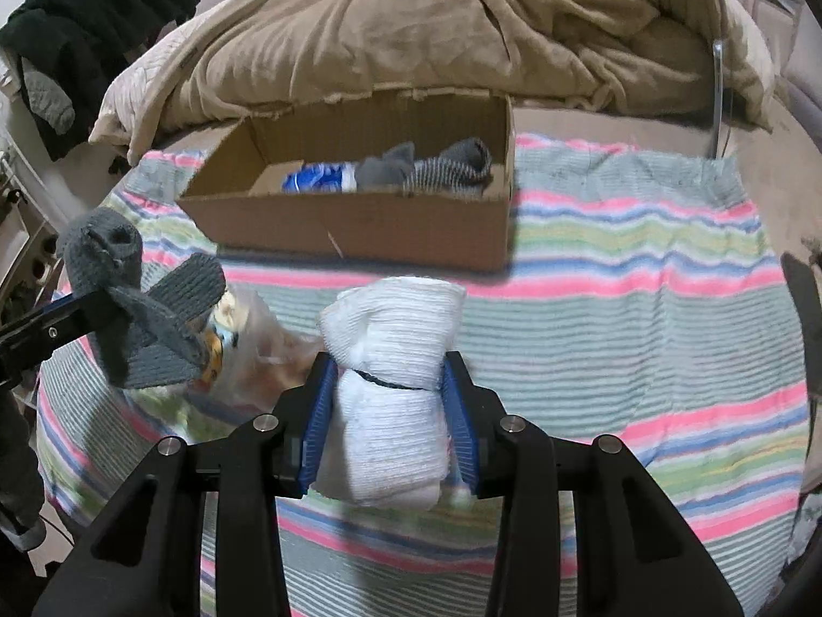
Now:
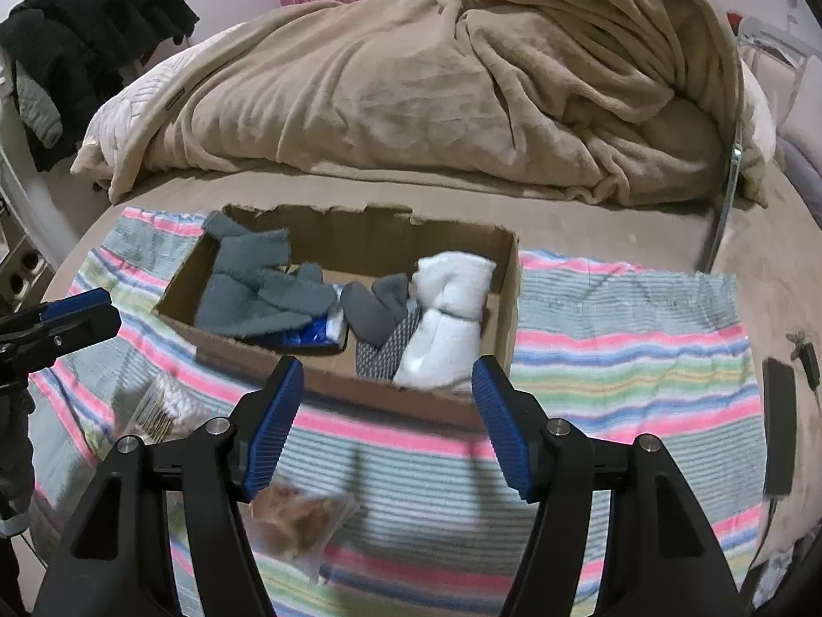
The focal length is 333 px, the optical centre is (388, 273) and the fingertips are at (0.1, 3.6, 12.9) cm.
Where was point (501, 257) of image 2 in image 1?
[499, 124]
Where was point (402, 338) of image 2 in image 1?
[412, 184]
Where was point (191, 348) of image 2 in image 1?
[212, 248]
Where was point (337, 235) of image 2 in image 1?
[349, 123]
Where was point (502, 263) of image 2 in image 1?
[501, 130]
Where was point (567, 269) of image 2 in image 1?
[567, 147]
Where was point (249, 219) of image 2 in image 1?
[267, 123]
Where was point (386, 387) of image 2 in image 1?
[396, 195]
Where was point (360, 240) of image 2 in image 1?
[371, 127]
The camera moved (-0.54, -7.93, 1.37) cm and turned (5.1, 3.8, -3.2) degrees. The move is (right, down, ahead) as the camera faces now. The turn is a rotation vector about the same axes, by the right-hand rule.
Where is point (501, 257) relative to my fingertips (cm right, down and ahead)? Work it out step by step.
In image 1: (499, 124)
Lens distortion: too large to triangulate
Depth ≈ 23.0 cm
Right of the camera ≈ 8.2 cm
Down from the camera ≈ -1.1 cm
From the fingertips = (right, down, depth) − fingertips = (8.2, -1.1, 23.0) − (0.1, 3.6, 12.9) = (8.1, -4.7, 10.1) cm
Would the fingertips close on that exact spot? no
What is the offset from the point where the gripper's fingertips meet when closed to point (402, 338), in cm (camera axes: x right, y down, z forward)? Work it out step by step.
In image 1: (412, 184)
Lens distortion: small
Without the rotation = (412, 184) rotated by (-5.1, -3.8, 3.2) degrees = (394, 216)
Shift in y = 216 − 338 = -122 px
Pixels from centre = 216 − 273 = -57 px
Depth = (focal length × move down − pixels from centre × move ahead) / shift = (333 × (-7.93) − (-57) × 1.37) / (-122) = (-2640.69 − (-78.09)) / (-122) = -2562.6 / (-122) = 21.0 cm
Right of the camera = (x − centre x) × depth / focal length = (402 − 388) × 21.0 / 333 = 0.9 cm
Down from the camera = (y − centre y) × depth / focal length = (338 − 273) × 21.0 / 333 = 4.1 cm
From the fingertips = (right, down, depth) − fingertips = (0.9, 4.1, 21.0) − (0.1, 3.6, 12.9) = (0.8, 0.5, 8.1) cm
Would the fingertips close on that exact spot? no
